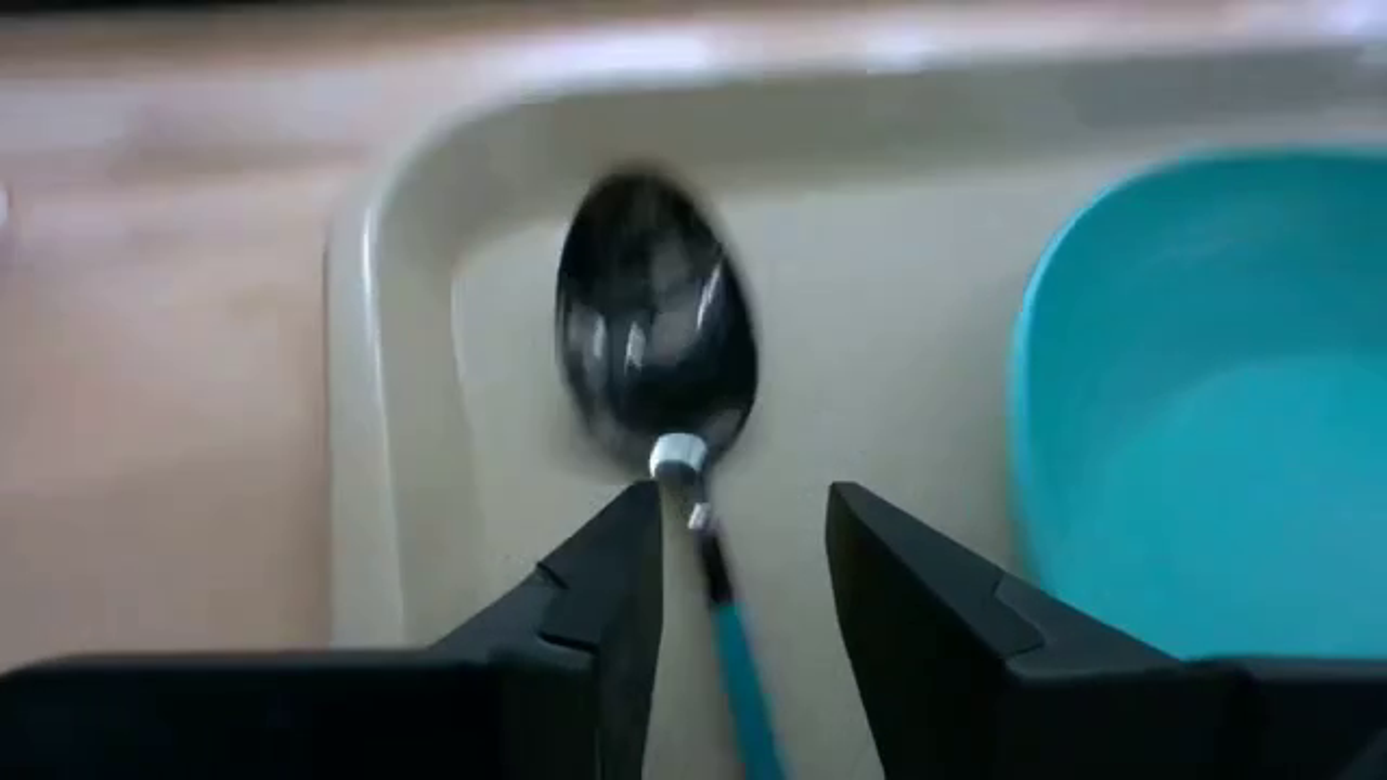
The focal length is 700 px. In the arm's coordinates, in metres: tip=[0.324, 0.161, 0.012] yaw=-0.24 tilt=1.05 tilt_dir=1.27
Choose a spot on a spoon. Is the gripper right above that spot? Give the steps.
Spoon: at (653, 317)
Spot straight below the gripper: (740, 581)
Offset right in the picture: about -0.018 m
Offset up in the picture: about 0.054 m
Picture right, in the arm's axes = (cos(yaw), sin(yaw)) = (cos(-0.24), sin(-0.24)) = (0.971, -0.238)
Picture up, in the arm's axes = (-sin(yaw), cos(yaw)) = (0.238, 0.971)
Move = offset right * picture right + offset up * picture up = -0.018 * (0.971, -0.238) + 0.054 * (0.238, 0.971) = (-0.005, 0.057) m
New position = tip + move = (0.324, 0.161) + (-0.005, 0.057) = (0.319, 0.218) m
Length of the move = sqrt((-0.005)^2 + 0.057^2) = 0.057 m
Lined up (within 0.02 m)? 0.057 >= 0.02, so no
